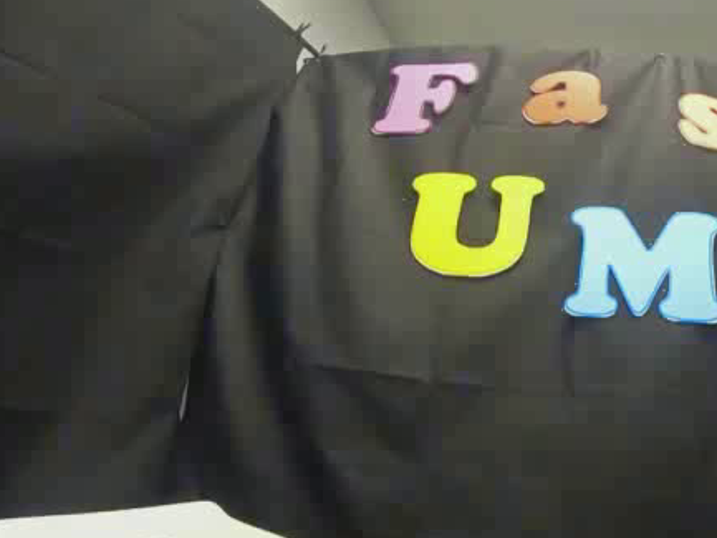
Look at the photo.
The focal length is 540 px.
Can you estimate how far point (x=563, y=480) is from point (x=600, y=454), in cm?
Looks like 10.0cm.
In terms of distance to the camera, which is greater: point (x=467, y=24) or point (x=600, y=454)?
Farther: point (x=467, y=24)
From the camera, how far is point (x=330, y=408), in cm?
It's about 117.0cm away.
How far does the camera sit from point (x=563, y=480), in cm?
I'd estimate 96.1cm.
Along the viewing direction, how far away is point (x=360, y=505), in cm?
It's roughly 107.9cm from the lens.
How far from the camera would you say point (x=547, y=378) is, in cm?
105.1cm from the camera.
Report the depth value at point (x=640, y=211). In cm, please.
111.6cm from the camera.
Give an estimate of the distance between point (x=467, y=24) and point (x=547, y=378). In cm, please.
They're about 198.5cm apart.
